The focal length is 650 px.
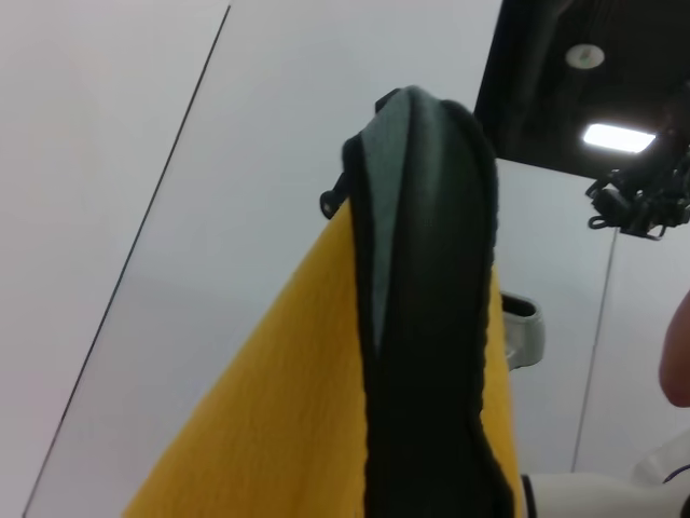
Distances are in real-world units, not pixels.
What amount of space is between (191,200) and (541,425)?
0.87 meters

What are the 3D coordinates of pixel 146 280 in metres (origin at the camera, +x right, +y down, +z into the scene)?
(-0.246, 0.023, 0.846)

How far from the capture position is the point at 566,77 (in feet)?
13.06

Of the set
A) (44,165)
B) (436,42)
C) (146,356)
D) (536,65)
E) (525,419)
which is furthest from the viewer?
(536,65)

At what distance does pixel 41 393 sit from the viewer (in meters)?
0.73

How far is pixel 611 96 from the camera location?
3.99m

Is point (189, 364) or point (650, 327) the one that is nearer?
point (189, 364)

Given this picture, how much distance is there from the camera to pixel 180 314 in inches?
32.97

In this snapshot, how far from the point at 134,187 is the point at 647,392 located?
1.11m

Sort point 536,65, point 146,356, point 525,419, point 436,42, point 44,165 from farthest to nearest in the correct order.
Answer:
1. point 536,65
2. point 525,419
3. point 436,42
4. point 146,356
5. point 44,165

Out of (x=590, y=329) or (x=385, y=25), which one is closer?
(x=385, y=25)

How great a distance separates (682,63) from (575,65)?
0.56 meters

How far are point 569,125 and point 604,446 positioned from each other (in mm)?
2937

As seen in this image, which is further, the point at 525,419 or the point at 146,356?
the point at 525,419

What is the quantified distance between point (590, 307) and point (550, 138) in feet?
8.69

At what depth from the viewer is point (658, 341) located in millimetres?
1411

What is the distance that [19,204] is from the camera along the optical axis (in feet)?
2.08

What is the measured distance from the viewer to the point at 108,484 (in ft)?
2.51

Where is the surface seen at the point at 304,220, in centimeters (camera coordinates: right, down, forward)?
(-4.5, -5.6, 89.2)

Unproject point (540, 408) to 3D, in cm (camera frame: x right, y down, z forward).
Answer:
(41.6, 30.1, 135.5)

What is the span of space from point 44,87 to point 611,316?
1216 millimetres

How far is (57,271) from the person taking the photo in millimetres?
717

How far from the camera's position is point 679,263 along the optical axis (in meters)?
1.48
